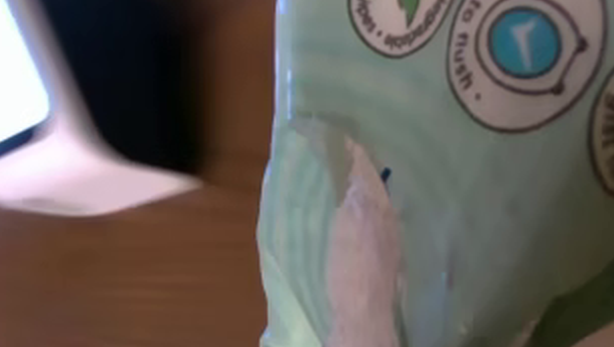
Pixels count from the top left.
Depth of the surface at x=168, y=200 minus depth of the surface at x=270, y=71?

About 4.5 cm further away.

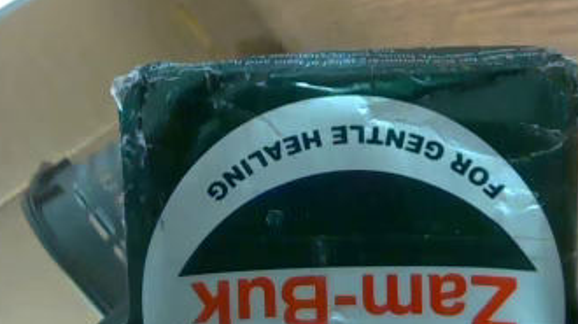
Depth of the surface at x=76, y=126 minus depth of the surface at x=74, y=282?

About 34.6 cm further away.

